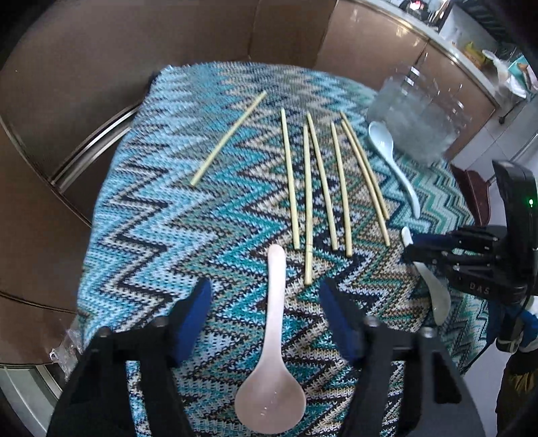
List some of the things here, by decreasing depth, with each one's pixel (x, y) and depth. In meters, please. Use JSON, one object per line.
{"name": "wooden chopstick", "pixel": [374, 200], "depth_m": 0.206}
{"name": "wooden chopstick", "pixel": [292, 192], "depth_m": 0.189}
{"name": "wooden chopstick", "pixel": [346, 220], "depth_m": 0.186}
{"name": "wooden chopstick", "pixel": [199, 174], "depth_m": 0.182}
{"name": "wooden chopstick", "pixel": [332, 226], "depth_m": 0.181}
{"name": "wooden chopstick", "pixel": [308, 280], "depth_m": 0.158}

